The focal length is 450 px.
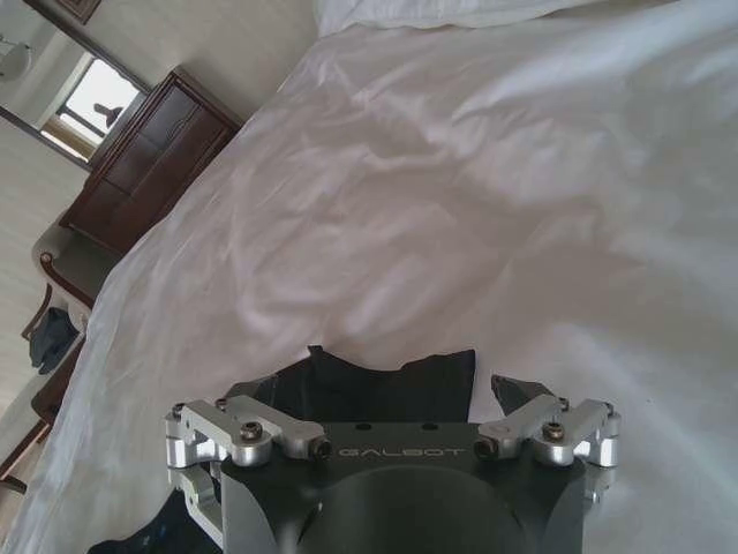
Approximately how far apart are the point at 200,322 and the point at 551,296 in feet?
1.64

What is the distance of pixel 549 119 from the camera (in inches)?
13.03

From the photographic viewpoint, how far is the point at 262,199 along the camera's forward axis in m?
0.70

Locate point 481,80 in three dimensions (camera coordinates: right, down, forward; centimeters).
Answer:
(10.9, -18.5, 41.5)

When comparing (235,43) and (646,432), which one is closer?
(646,432)

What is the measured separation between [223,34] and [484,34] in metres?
2.91

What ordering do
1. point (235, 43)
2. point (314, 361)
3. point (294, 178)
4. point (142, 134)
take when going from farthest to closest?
1. point (235, 43)
2. point (142, 134)
3. point (294, 178)
4. point (314, 361)

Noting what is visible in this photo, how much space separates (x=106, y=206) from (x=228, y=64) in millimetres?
1211

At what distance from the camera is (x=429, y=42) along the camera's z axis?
0.62 metres

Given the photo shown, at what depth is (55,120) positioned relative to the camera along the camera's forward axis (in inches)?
110.60

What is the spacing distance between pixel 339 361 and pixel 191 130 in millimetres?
2677

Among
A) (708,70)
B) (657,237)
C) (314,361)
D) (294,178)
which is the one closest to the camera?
(657,237)

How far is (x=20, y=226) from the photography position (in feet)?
10.10

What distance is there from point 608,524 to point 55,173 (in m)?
3.62

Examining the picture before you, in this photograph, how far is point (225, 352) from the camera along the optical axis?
522 millimetres

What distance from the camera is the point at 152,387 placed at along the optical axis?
0.62 metres

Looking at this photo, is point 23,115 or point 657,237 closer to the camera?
point 657,237

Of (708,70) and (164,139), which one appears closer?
(708,70)

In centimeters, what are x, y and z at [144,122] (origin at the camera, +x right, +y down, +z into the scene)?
(-125.3, -90.0, 256.6)

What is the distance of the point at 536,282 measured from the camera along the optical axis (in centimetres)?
27.1

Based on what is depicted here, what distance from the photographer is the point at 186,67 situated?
2911mm

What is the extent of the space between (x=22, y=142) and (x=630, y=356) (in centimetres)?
361.8

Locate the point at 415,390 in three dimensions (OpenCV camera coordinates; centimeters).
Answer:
(3.4, 7.2, 29.4)
